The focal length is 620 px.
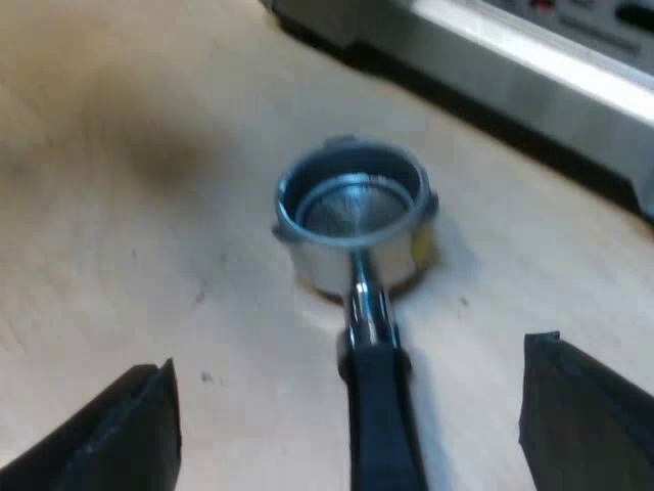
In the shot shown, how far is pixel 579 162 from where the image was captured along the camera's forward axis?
29.5 centimetres

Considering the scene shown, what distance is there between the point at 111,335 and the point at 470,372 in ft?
0.475

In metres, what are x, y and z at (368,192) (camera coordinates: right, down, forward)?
(0.014, -0.027, 0.264)

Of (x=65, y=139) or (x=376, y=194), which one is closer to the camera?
(x=376, y=194)

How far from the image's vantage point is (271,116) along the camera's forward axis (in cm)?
33.0

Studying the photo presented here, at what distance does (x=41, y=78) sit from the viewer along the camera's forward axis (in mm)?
365

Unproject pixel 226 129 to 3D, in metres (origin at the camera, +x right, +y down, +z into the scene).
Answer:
(-0.057, -0.066, 0.326)

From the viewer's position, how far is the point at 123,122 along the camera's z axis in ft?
1.103

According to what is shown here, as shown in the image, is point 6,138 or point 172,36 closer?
point 6,138

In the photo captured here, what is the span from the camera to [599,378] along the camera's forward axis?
0.091m

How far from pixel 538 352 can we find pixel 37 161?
0.295 m

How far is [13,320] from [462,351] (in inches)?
7.33

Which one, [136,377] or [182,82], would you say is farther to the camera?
[182,82]

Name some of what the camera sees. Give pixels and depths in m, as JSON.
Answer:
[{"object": "holder", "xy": [353, 211], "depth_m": 0.261}]

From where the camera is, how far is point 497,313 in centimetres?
25.0

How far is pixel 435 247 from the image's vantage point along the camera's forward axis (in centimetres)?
27.2

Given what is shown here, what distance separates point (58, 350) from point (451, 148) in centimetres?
19.8

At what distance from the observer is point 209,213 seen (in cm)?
29.3
